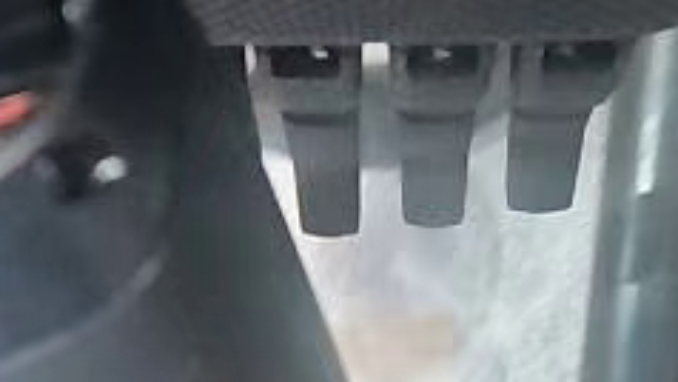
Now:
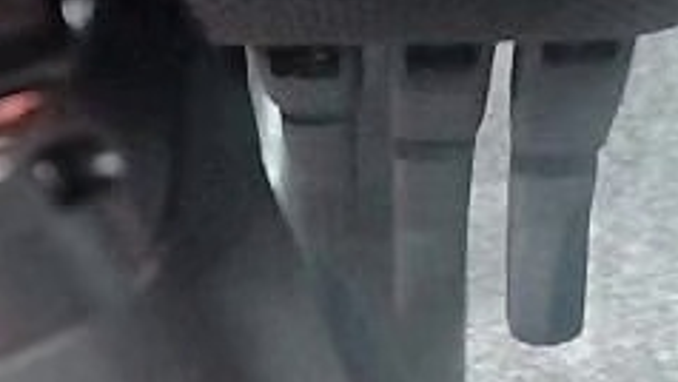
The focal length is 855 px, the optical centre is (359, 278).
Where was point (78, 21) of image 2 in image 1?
on the gripper
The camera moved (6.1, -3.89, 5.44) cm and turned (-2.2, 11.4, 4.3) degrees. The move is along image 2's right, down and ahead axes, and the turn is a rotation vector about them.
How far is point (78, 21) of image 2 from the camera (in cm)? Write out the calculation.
Match in image 1: it moves with the camera, so can't triangulate
Depth: about 5.6 cm
